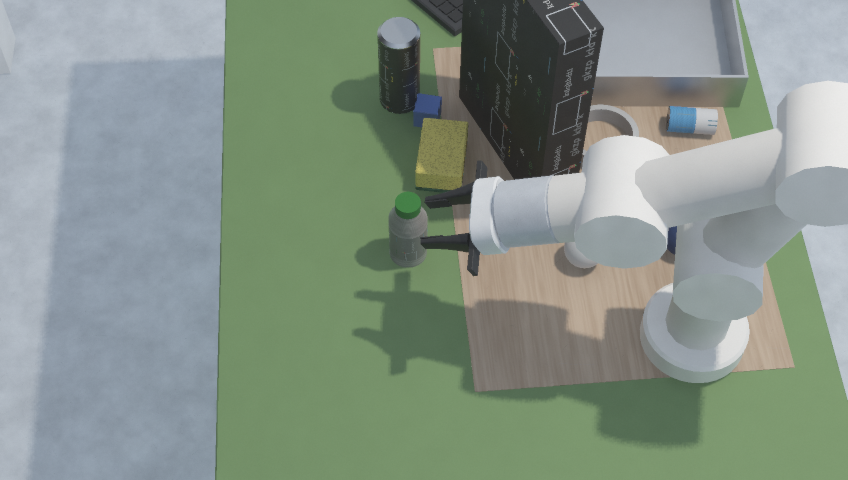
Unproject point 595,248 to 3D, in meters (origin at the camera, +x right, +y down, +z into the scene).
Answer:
(0.173, 0.009, 1.340)

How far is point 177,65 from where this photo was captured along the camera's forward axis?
277.0 centimetres

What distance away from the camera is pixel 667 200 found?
4.238 feet

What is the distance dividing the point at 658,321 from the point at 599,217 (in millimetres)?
272

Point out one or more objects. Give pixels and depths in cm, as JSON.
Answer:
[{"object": "bottle", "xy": [407, 230], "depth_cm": 154.1}, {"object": "sponge", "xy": [441, 155], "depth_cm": 164.9}]

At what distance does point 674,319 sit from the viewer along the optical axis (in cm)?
148.5

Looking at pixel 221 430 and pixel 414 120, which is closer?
pixel 221 430

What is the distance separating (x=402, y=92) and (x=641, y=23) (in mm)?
366

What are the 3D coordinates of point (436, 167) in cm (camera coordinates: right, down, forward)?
(1.5, -8.9, 163.8)

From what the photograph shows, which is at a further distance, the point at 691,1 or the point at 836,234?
the point at 836,234

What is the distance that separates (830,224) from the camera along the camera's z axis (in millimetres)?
1246

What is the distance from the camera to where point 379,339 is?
1.547m

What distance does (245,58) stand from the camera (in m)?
1.788

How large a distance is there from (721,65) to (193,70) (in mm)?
1323

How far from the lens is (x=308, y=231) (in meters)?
1.632

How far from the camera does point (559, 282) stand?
159.1cm

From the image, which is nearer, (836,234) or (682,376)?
(682,376)

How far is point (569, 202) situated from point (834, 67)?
64.41 inches
